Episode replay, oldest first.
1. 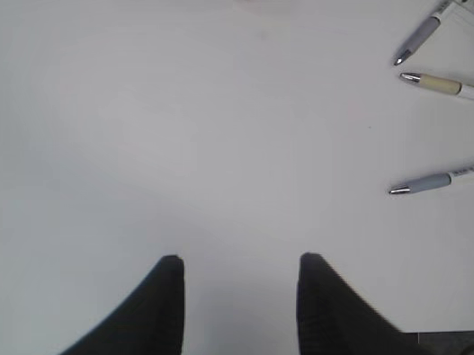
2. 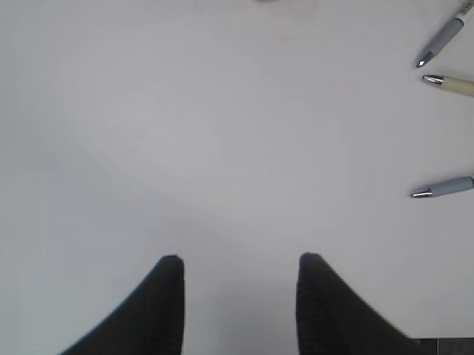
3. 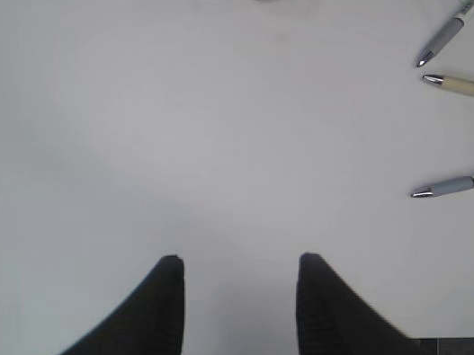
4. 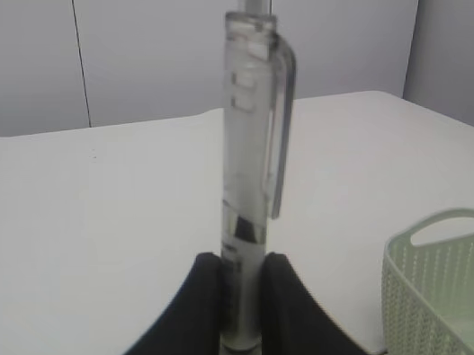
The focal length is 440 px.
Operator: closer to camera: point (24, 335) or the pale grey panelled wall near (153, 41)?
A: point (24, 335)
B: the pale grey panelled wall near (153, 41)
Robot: A
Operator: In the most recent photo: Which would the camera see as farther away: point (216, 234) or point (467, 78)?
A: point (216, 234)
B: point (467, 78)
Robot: B
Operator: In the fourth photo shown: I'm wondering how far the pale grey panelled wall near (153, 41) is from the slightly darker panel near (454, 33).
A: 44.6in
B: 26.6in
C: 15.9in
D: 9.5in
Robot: B
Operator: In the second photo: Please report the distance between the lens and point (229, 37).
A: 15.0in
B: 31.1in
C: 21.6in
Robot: A
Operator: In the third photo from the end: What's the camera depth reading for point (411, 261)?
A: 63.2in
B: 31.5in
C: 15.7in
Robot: C
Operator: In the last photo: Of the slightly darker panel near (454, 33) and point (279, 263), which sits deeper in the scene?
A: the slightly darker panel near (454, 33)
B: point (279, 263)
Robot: A
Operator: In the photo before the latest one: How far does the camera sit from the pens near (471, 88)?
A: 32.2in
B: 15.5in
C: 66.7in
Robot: B
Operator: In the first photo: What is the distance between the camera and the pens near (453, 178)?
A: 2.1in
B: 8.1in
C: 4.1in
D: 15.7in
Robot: D
